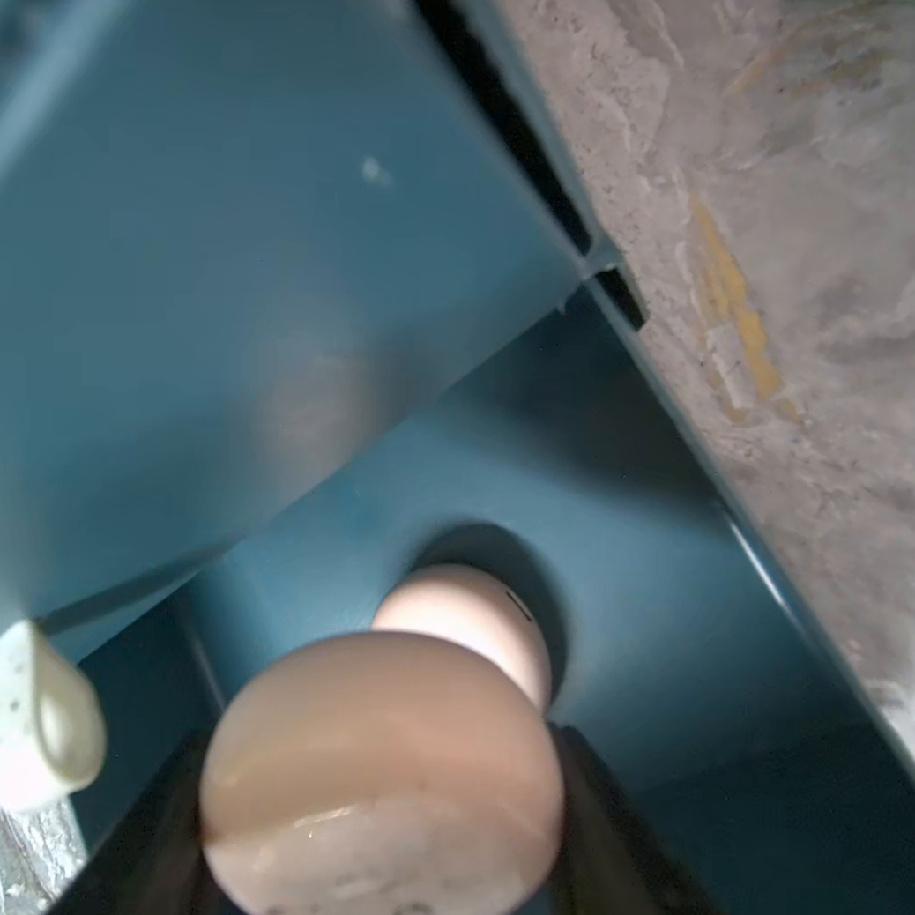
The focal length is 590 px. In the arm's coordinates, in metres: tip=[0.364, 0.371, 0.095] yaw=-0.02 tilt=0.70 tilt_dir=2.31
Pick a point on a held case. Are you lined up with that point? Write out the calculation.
Held case: pixel (378, 792)
Going straight down, the gripper lands at: (389, 758)
Offset right in the picture ≈ 0.011 m
Offset up in the picture ≈ 0.008 m (as if seen from straight overhead; perspective puts the point's pixel below the landing spot)
Picture right, in the arm's axes = (cos(yaw), sin(yaw)) = (cos(-0.02), sin(-0.02)) = (1.000, -0.020)
Picture up, in the arm's axes = (-sin(yaw), cos(yaw)) = (0.020, 1.000)
Move = offset right · picture right + offset up · picture up = 0.011 · (1.000, -0.020) + 0.008 · (0.020, 1.000) = (0.011, 0.008) m
Goal = tip + move = (0.364, 0.371) + (0.011, 0.008) = (0.375, 0.379) m
Length of the move = √(0.011² + 0.008²) = 0.014 m
Lined up (within 0.02 m)? 0.014 < 0.02, so yes
